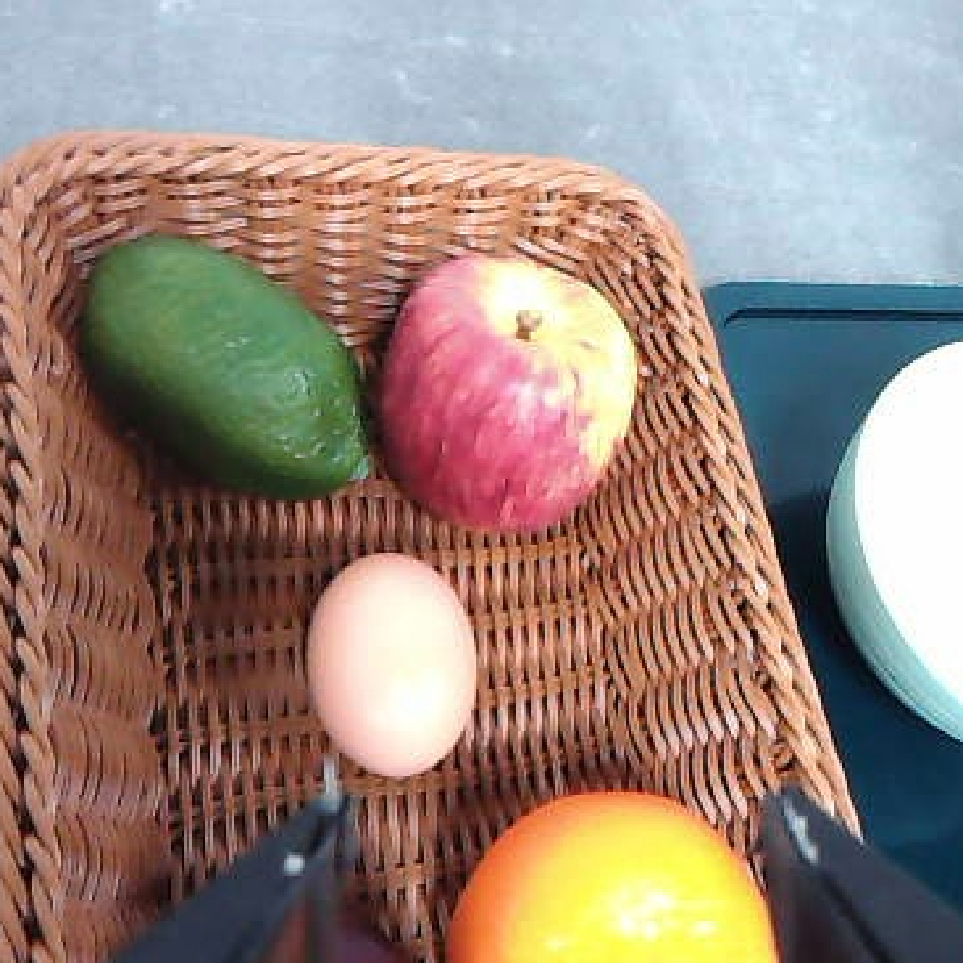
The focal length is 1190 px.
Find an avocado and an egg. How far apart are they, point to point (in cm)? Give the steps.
Avocado: pixel (206, 356), depth ≈ 30.1 cm
Egg: pixel (393, 661), depth ≈ 29.7 cm
Offset across the image ≈ 9.0 cm
Depth offset = 30.1 - 29.7 = 0.4 cm
Straight-line distance = √(offset across the image² + depth offset²) = √(9.0² + 0.4²) = 9.0 cm
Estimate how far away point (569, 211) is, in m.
0.369
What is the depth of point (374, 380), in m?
0.336
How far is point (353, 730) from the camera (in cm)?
29.6
